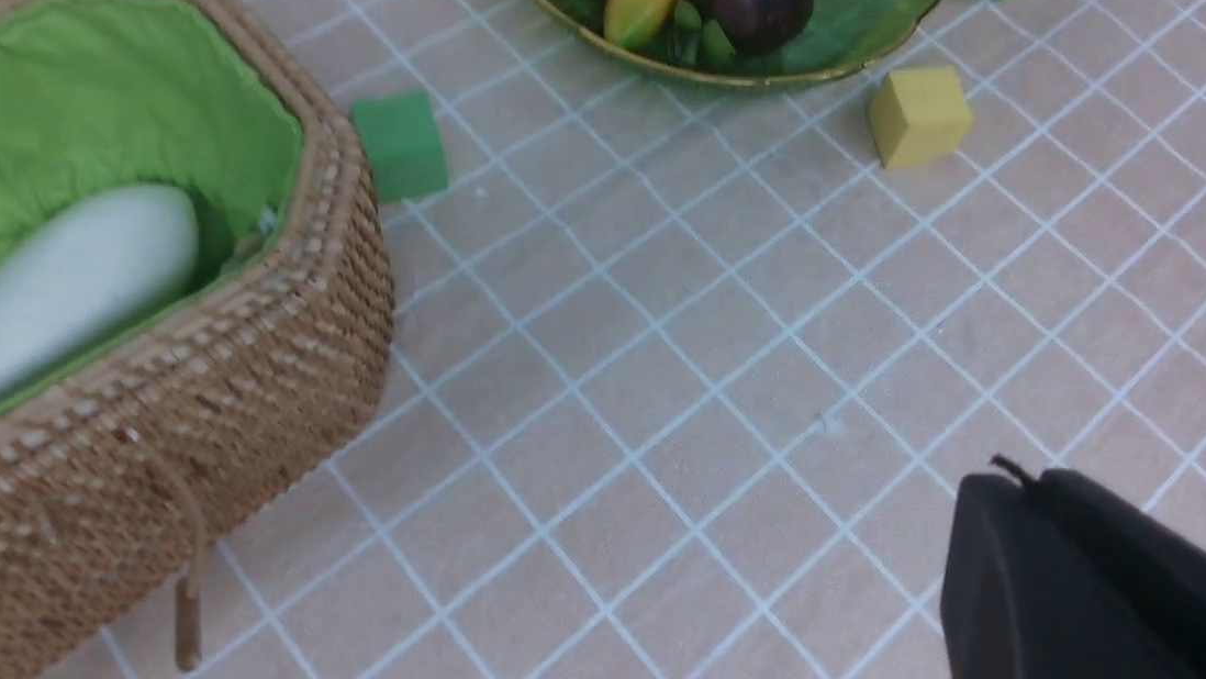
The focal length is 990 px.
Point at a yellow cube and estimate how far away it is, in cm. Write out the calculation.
Position in the image: (919, 111)
Edge pixels: (873, 129), (965, 98)
Size in the image = √((965 - 873)² + (129 - 98)²) = 97 px
True size ≈ 4.7 cm
Depth = focal length · true size / size in the image = 990 · 4.7 / 97 = 48.0 cm
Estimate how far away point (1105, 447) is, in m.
0.443
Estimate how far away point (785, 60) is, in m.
0.533
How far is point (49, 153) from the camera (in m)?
0.375
